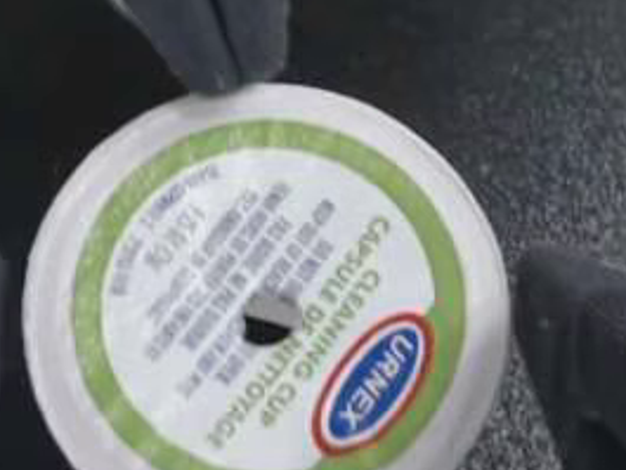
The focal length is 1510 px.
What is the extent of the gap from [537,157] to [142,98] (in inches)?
2.02

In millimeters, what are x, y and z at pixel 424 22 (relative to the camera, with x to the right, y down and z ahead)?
(15, -28, 198)

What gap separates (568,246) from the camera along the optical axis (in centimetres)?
19.1

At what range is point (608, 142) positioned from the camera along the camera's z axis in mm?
194

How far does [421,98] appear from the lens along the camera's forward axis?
195 millimetres

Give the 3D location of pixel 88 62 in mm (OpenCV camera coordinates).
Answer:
(-29, -22, 195)

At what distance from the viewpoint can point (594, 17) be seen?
0.199 meters

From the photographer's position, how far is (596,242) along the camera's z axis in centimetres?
19.1

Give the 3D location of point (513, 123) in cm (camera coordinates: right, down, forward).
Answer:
(2.6, -1.4, 19.5)

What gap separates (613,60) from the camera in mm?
197

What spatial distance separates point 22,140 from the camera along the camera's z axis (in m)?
0.192

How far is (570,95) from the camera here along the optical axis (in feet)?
0.643

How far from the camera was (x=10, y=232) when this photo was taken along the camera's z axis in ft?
0.621
